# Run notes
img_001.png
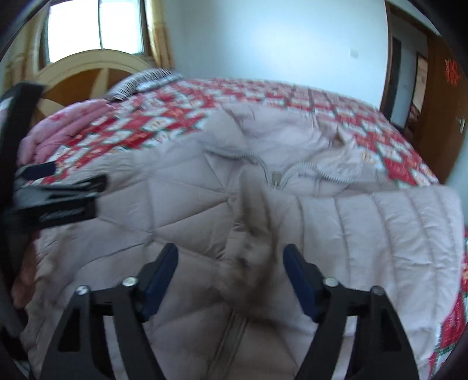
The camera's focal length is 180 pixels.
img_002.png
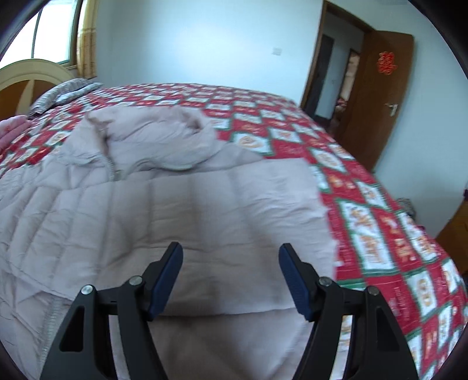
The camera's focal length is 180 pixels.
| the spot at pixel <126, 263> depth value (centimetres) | 12 |
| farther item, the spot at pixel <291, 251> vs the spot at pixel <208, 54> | spot at pixel <208, 54> |
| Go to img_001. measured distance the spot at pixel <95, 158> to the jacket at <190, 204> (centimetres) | 36 |
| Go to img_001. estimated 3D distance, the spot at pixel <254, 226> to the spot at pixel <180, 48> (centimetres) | 260 |
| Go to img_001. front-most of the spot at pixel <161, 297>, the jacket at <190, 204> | spot at pixel <161, 297> |
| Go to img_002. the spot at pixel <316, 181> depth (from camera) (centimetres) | 29 |
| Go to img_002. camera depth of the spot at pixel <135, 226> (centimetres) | 15 |
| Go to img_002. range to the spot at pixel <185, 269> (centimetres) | 13 |
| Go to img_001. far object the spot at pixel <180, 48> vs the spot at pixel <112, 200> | spot at pixel <180, 48> |
